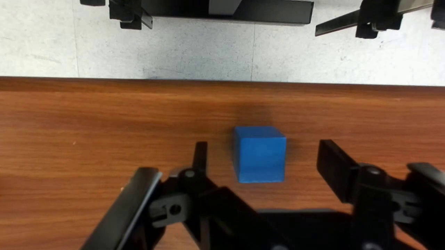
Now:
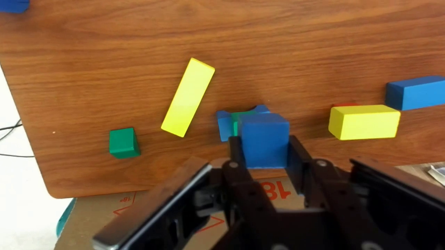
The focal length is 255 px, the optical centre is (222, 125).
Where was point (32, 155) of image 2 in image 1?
out of view
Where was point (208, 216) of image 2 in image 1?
on the gripper
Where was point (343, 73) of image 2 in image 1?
out of view
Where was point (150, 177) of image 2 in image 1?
out of view
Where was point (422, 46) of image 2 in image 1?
out of view
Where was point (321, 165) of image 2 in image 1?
on the gripper
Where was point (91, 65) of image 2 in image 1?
out of view
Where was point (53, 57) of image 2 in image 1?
out of view
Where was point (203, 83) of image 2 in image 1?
out of view
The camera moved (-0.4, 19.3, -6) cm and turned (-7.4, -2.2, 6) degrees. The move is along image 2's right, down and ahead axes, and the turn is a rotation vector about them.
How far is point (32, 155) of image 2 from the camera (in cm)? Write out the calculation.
Same point in image 1: out of view, so can't triangulate
Estimated depth ≈ 113.2 cm
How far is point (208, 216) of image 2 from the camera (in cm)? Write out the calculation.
Same point in image 1: it moves with the camera, so can't triangulate
Estimated depth ≈ 12.4 cm
